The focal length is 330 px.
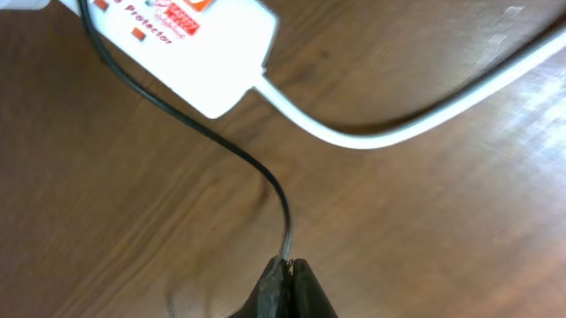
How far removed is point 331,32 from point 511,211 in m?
0.18

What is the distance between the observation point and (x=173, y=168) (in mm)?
238

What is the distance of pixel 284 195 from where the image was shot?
0.24 metres

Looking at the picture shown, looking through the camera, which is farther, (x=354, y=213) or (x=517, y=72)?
(x=354, y=213)

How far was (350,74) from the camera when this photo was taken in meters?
0.20

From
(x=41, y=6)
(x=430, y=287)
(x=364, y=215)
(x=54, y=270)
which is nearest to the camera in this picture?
(x=41, y=6)

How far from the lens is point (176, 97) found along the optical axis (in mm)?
217

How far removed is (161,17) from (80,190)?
15.2cm

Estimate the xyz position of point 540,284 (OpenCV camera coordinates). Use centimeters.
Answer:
(20.2, 9.8, 25.5)

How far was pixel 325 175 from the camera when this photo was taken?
0.759ft

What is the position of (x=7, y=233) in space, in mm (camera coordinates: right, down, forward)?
(-221, 60, 273)

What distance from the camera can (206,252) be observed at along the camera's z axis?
0.27 metres

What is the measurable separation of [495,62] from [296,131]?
127mm

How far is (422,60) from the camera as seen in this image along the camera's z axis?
7.71 inches

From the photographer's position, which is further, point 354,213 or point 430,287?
point 430,287

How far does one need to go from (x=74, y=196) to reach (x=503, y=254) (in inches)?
12.85

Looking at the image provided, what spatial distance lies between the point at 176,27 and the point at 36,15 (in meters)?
0.10

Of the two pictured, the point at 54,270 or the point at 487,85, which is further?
the point at 54,270

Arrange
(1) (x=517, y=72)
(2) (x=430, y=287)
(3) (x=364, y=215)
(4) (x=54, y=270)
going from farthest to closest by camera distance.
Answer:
1. (4) (x=54, y=270)
2. (2) (x=430, y=287)
3. (3) (x=364, y=215)
4. (1) (x=517, y=72)

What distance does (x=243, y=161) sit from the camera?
0.759 feet

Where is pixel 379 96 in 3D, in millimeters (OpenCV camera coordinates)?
(61, -39, 206)

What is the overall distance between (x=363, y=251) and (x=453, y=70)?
0.14 m

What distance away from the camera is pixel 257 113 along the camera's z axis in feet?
0.71
